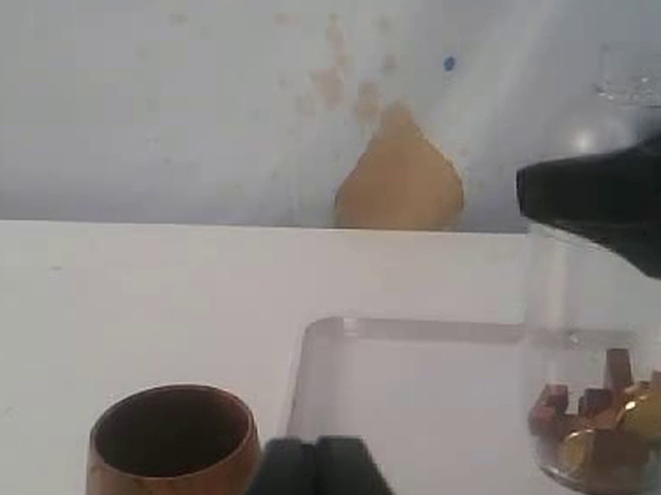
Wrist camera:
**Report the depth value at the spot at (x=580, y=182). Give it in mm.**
359mm

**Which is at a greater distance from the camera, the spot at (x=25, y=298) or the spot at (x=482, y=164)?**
The spot at (x=482, y=164)

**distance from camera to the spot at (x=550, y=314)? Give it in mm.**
411mm

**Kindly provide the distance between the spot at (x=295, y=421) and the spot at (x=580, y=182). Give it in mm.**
210mm

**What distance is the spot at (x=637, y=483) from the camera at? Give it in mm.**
423mm

